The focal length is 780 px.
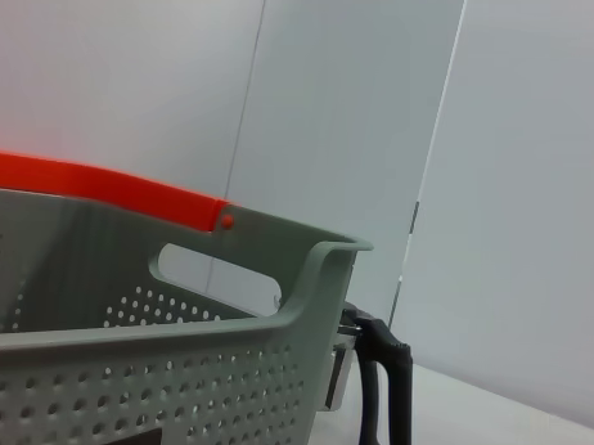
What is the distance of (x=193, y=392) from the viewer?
32.1 cm

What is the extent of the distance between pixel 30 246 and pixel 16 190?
0.04m

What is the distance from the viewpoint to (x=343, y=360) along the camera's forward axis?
61.5 cm

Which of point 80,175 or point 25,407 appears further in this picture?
point 80,175

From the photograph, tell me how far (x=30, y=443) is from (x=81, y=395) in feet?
0.07

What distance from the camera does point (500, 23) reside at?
0.95m

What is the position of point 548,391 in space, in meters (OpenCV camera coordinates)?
(0.296, 0.200, 0.925)

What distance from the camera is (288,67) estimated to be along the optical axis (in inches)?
28.81

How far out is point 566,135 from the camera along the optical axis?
915 mm

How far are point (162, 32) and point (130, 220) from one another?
155 millimetres

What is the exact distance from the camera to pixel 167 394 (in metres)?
0.31

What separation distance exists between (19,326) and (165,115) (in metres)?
0.20

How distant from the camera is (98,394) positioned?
279mm

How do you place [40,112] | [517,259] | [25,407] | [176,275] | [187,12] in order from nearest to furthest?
[25,407] < [40,112] < [187,12] < [176,275] < [517,259]

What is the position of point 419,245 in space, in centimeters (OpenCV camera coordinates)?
(15.8, 2.9, 100.6)

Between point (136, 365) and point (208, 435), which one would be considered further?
point (208, 435)

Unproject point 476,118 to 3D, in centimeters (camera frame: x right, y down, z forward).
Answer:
(22.1, -12.8, 96.9)

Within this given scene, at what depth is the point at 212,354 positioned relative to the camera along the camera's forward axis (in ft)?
1.07

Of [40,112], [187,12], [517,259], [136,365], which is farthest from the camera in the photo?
[517,259]

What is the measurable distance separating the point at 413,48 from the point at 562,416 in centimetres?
46.1

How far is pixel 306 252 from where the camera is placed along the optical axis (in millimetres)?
455

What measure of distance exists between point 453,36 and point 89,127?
0.56 meters

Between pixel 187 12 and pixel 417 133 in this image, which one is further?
pixel 417 133
